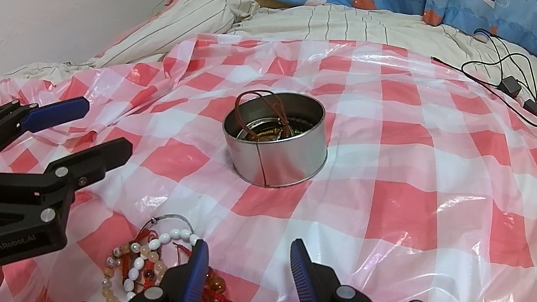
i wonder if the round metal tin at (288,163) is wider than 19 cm no
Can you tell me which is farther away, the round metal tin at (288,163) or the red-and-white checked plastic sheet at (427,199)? the round metal tin
